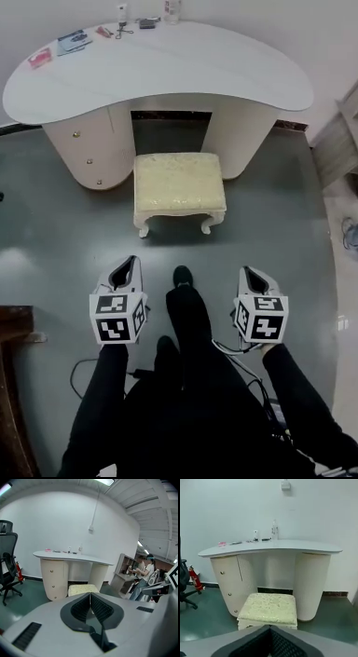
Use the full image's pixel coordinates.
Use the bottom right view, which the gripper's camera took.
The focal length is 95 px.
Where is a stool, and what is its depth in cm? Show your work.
Pixel: (269, 607)
Opposite edges: (240, 610), (295, 609)
Span in the image = √((295 - 240)² + (610 - 609)²) = 55 px
Actual span ≈ 33.8 cm
Depth = focal length × actual span / span in the image = 95 × 33.8 / 55 = 58.4 cm
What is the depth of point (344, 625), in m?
0.82
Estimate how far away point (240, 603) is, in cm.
87.9
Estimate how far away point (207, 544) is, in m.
1.16
